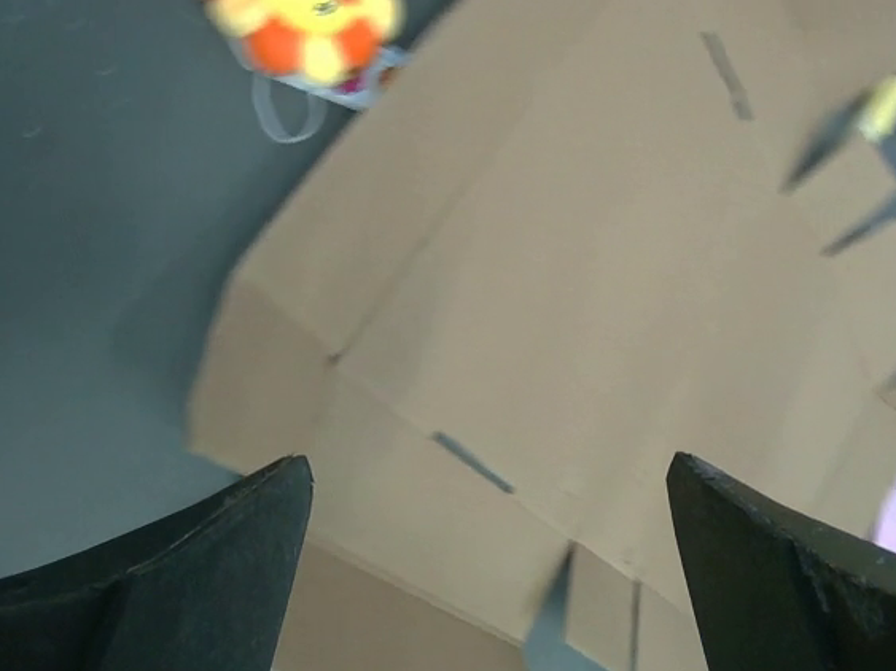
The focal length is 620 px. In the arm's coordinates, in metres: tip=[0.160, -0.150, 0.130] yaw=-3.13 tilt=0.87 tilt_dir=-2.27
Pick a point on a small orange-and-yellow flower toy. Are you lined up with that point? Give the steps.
Small orange-and-yellow flower toy: pixel (317, 37)
Going straight down, the gripper lands at: (300, 365)
Gap right in the picture: about 0.009 m
Gap up in the picture: about 0.114 m
Picture right, in the arm's axes = (cos(yaw), sin(yaw)) = (cos(-3.13), sin(-3.13)) = (-1.000, -0.012)
Picture up, in the arm's axes = (-sin(yaw), cos(yaw)) = (0.012, -1.000)
Move = gap right * picture right + gap up * picture up = 0.009 * (-1.000, -0.012) + 0.114 * (0.012, -1.000) = (-0.008, -0.114) m
Goal = tip + move = (0.160, -0.150) + (-0.008, -0.114) = (0.152, -0.264) m
Distance to move = sqrt((-0.008)^2 + (-0.114)^2) = 0.114 m
Lined up (within 0.02 m)? 0.114 >= 0.02, so no
